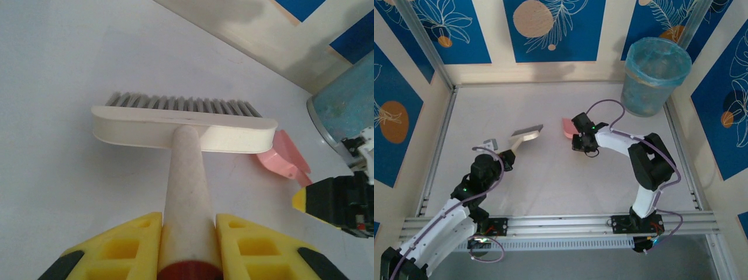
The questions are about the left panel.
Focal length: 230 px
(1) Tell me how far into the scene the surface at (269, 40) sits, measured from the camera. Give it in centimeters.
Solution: 61.5 centimeters
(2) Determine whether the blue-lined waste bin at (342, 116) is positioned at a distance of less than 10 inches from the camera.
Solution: No
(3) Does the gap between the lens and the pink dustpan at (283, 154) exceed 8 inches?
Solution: Yes
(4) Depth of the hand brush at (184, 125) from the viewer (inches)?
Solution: 6.8 inches
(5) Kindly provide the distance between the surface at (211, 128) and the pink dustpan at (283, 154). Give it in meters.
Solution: 0.232 meters
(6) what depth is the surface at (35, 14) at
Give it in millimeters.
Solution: 290 millimeters
